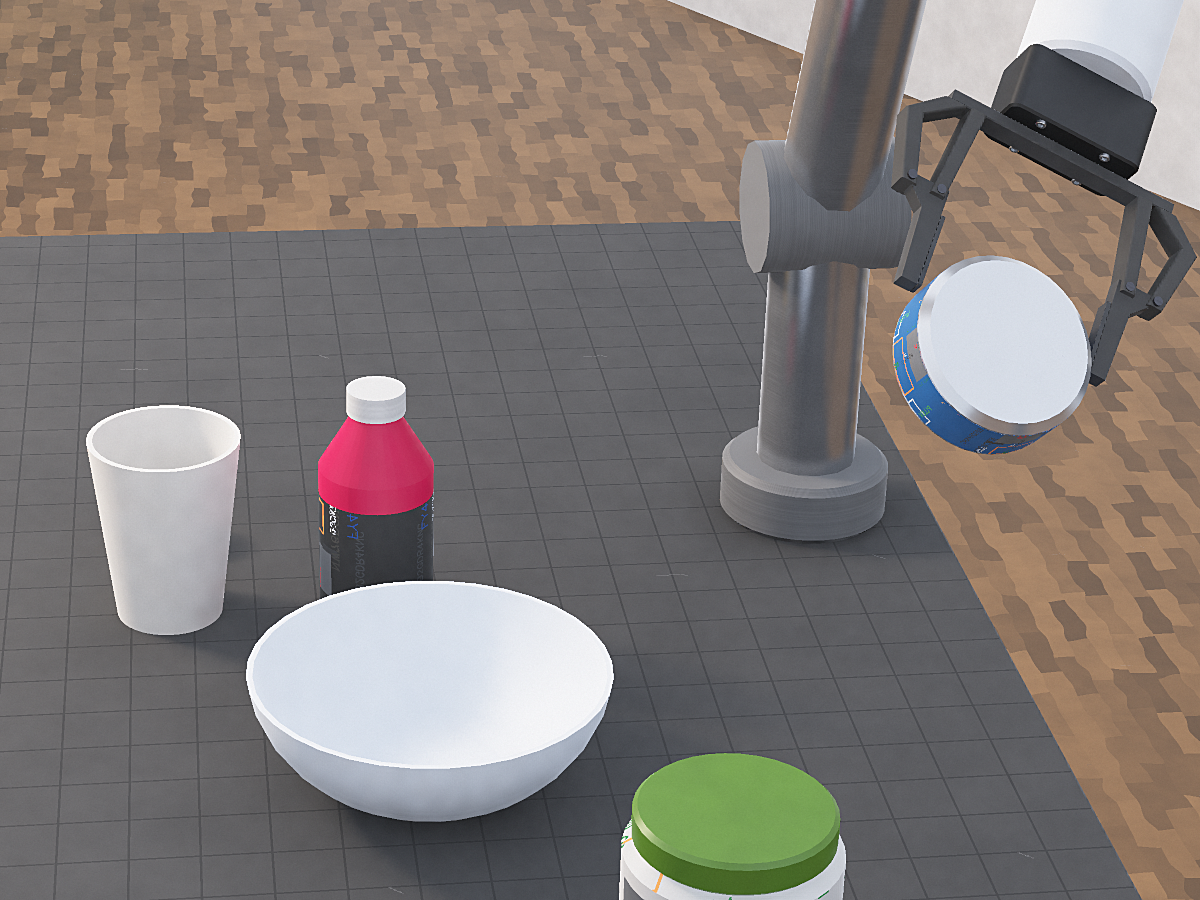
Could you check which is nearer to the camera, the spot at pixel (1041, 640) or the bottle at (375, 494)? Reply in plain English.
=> Closer: the bottle at (375, 494)
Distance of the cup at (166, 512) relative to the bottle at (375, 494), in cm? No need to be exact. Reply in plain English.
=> Close to 11cm.
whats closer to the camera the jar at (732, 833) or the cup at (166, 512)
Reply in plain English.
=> the jar
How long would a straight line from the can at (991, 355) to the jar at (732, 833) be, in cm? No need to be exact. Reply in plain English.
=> Looks like 26cm.
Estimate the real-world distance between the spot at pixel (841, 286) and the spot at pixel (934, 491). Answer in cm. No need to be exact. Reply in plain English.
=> It comes to 167cm.
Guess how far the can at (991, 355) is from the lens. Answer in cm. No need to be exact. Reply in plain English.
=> Maybe 122cm.
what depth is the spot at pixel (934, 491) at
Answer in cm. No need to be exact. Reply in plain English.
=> Somewhere near 318cm.
